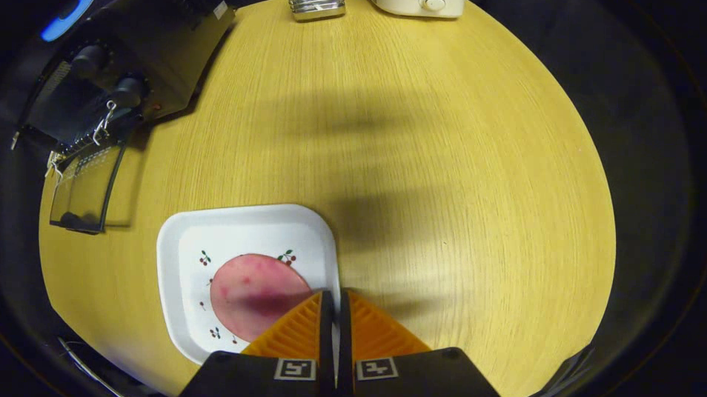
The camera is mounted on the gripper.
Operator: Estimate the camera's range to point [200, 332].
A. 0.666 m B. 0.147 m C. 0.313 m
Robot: B
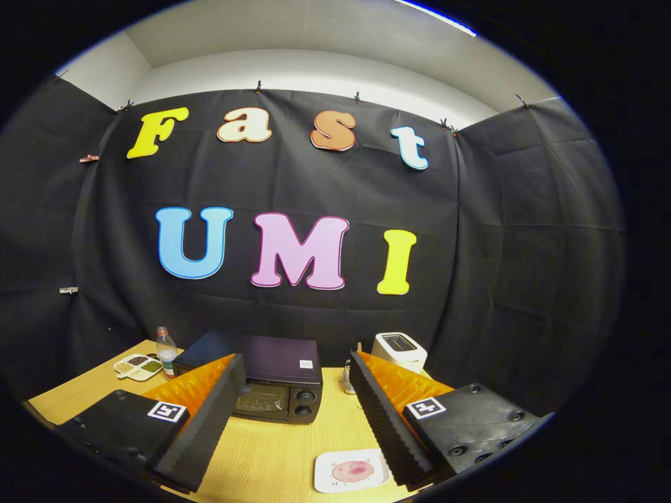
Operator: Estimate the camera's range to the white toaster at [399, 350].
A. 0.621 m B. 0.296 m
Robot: A
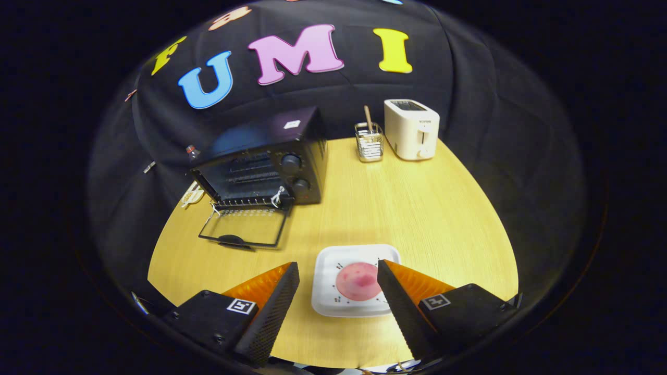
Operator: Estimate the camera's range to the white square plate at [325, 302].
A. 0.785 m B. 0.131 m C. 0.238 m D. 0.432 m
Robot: C
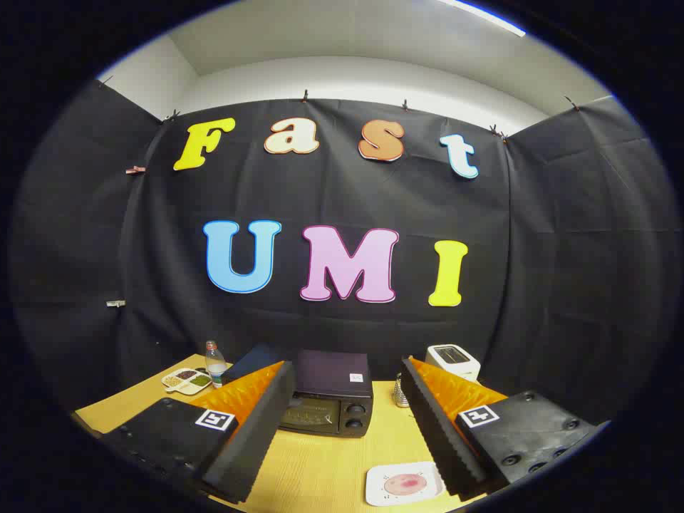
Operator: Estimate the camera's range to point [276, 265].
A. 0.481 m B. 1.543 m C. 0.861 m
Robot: C
